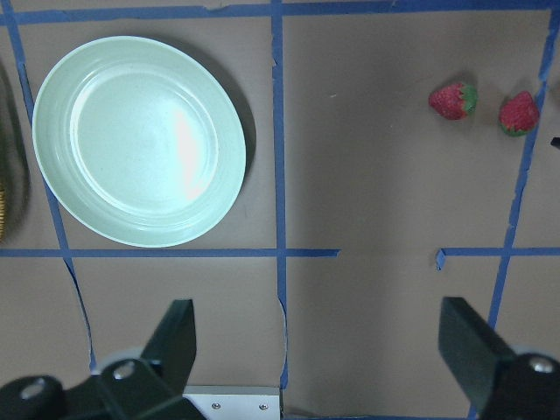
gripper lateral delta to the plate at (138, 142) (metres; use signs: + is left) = 0.160
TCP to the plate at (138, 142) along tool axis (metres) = 0.248
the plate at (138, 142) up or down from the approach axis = up
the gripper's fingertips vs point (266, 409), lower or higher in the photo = higher
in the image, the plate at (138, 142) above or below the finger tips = above
